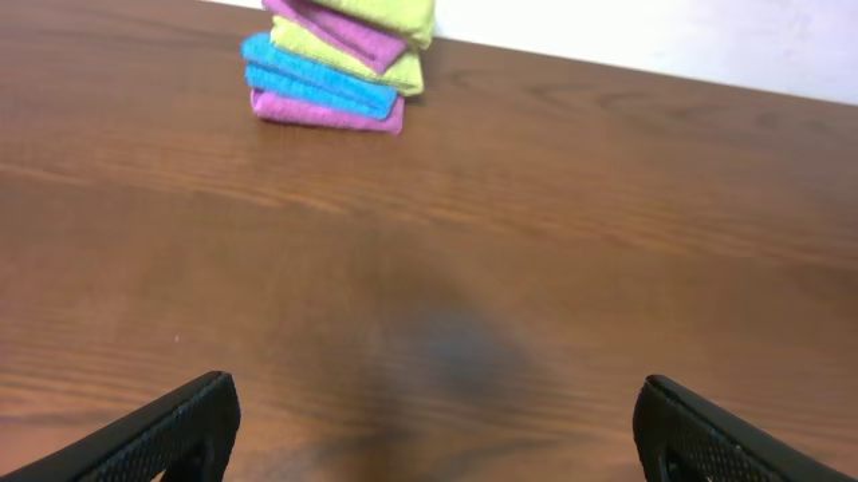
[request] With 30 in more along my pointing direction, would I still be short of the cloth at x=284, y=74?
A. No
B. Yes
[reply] A. No
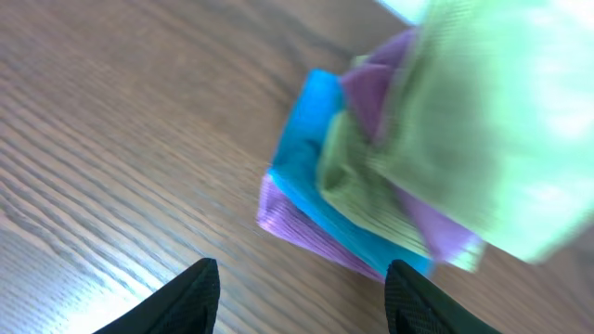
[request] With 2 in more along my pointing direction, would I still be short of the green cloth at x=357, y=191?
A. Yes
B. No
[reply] A. Yes
